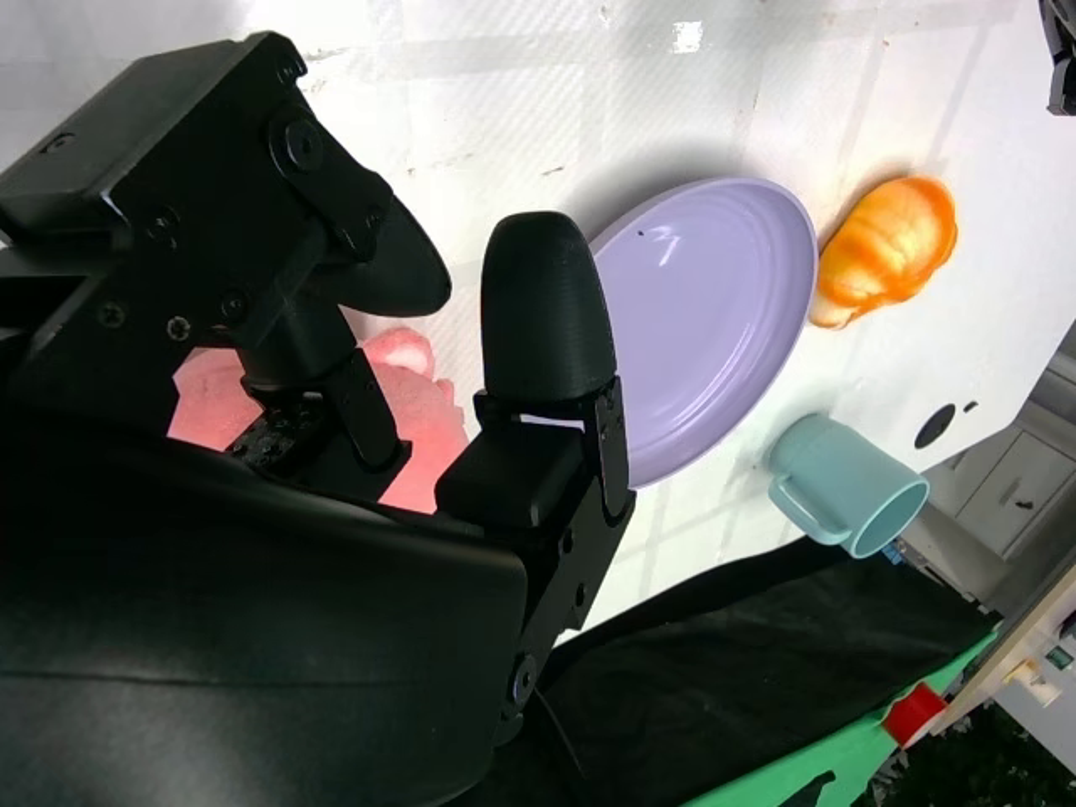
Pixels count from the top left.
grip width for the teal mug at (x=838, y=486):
11 cm.
